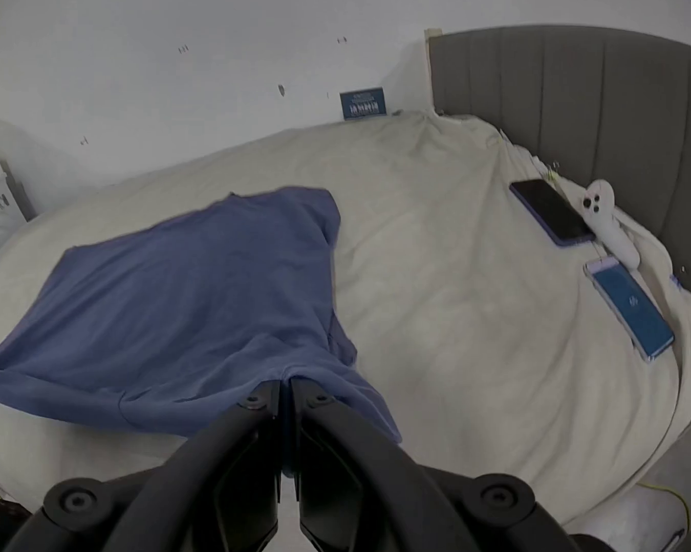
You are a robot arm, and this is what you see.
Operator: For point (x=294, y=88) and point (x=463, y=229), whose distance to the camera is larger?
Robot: point (x=294, y=88)
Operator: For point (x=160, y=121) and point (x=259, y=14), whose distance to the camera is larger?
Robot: point (x=160, y=121)
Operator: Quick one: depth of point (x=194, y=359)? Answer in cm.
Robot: about 26.8cm
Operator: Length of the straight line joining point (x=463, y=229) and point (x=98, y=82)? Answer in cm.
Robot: about 146.2cm
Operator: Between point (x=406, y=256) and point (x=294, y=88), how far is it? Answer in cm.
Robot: about 95.8cm
